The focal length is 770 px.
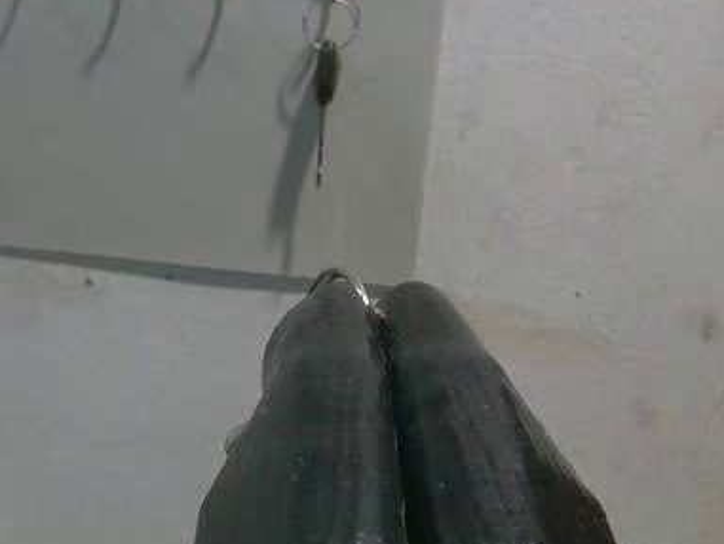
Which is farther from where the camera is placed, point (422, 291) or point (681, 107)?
point (681, 107)

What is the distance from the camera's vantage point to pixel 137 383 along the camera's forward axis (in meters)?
0.491

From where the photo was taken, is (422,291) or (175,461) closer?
(422,291)

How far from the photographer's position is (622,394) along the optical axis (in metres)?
0.482

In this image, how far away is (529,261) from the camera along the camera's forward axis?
0.468 m

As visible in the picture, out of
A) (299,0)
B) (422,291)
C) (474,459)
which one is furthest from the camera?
(299,0)

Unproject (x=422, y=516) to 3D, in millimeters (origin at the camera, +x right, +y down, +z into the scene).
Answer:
(5, 19, 61)

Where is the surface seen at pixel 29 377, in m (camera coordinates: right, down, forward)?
(-0.220, 0.070, 0.493)

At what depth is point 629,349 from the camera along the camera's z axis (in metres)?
0.477

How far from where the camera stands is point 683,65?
1.473ft

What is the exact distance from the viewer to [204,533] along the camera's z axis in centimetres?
6.1

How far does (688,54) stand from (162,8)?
0.303 m

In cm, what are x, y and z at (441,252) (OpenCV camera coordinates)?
(4.8, -1.2, 46.7)

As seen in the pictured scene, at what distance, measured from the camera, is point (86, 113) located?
45.7cm

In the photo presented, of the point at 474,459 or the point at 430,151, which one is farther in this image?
the point at 430,151

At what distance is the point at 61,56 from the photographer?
0.451m

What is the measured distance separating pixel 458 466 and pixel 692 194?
17.43 inches

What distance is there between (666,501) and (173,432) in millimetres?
315

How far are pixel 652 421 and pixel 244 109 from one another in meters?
0.312

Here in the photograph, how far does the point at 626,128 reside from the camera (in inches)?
17.92

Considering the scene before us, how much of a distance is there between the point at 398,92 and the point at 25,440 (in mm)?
334

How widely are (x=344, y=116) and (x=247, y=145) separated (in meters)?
0.060

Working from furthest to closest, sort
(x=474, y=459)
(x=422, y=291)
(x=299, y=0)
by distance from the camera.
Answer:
1. (x=299, y=0)
2. (x=422, y=291)
3. (x=474, y=459)
